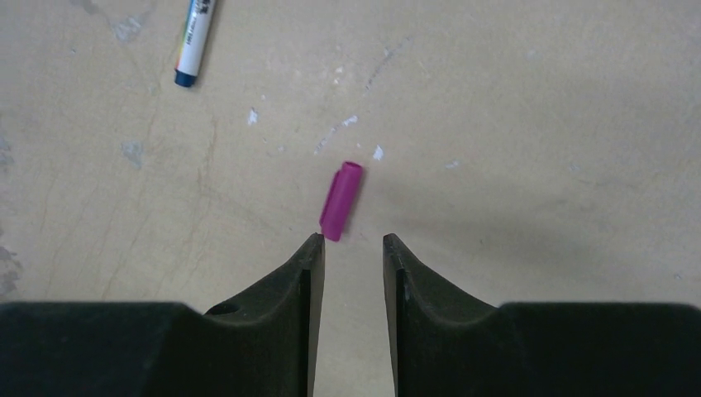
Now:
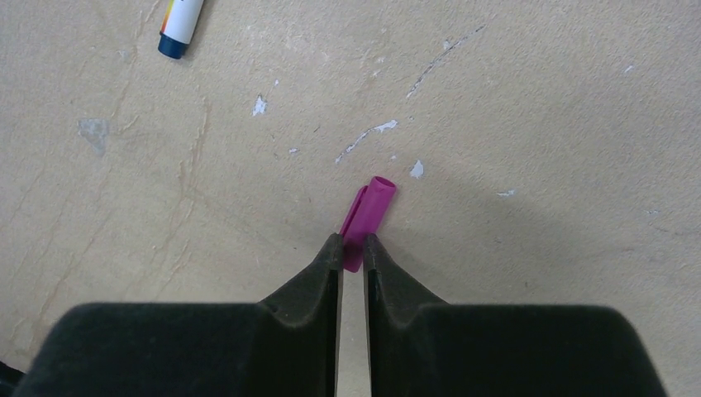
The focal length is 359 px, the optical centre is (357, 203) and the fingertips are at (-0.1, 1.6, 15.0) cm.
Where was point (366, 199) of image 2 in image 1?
[340, 182]
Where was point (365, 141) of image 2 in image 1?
[335, 135]
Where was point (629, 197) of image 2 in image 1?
[552, 157]
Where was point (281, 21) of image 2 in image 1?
[262, 50]
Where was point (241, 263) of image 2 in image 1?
[250, 246]
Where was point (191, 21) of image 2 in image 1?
[197, 58]
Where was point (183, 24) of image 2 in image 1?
[192, 61]
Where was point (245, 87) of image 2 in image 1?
[241, 103]
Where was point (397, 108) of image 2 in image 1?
[356, 106]
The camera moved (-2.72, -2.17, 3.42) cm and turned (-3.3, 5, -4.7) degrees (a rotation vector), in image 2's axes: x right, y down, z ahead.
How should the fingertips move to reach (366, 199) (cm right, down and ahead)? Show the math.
In image 1: (340, 182)
Lens distortion: small
With the camera's turn undone = (340, 182) rotated by (3.3, -5, 4.7) degrees = (311, 158)
Parallax in x = 311 - 366 = -55 px
Pixels from centre = 311 - 357 = -46 px
Depth = (focal length * move right - pixels from centre * move ahead) / parallax = (359 * (-2.72) - (-46) * 3.42) / (-55) = (-976.48 - (-157.32)) / (-55) = -819.16 / (-55) = 14.9 cm
Right of the camera = (x - centre x) * depth / focal length = (366 - 357) * 14.9 / 359 = 0.4 cm
Down from the camera = (y - centre y) * depth / focal length = (199 - 203) * 14.9 / 359 = -0.2 cm
Offset = (right, down, depth) - fingertips = (0.4, -0.2, 14.9) - (-0.1, 1.6, 15.0) = (0.5, -1.8, -0.1) cm
Is that point where the fingertips would close? maybe
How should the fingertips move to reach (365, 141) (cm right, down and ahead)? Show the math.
In image 1: (335, 135)
Lens distortion: small
With the camera's turn undone = (335, 135) rotated by (3.3, -5, 4.7) degrees = (309, 110)
Parallax in x = 309 - 365 = -56 px
Pixels from centre = 309 - 357 = -48 px
Depth = (focal length * move right - pixels from centre * move ahead) / parallax = (359 * (-2.72) - (-48) * 3.42) / (-56) = (-976.48 - (-164.16)) / (-56) = -812.32 / (-56) = 14.5 cm
Right of the camera = (x - centre x) * depth / focal length = (365 - 357) * 14.5 / 359 = 0.3 cm
Down from the camera = (y - centre y) * depth / focal length = (141 - 203) * 14.5 / 359 = -2.5 cm
Offset = (right, down, depth) - fingertips = (0.3, -2.5, 14.5) - (-0.1, 1.6, 15.0) = (0.4, -4.1, -0.5) cm
Is that point where the fingertips would close? no
